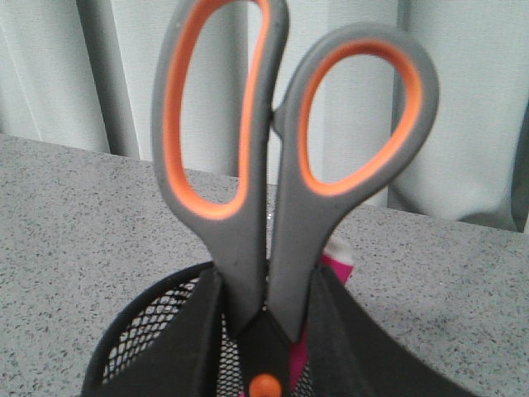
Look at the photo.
**Question:** Please tell me the depth of the bin seen at 140,331 as seen from the camera.
**Answer:** about 14 centimeters

**Question:** Please tell me the depth of the scissors seen at 296,211 as seen from the camera.
**Answer:** about 10 centimeters

**Question:** Please tell me the depth of the pen seen at 335,265 as seen from the camera.
**Answer:** about 12 centimeters

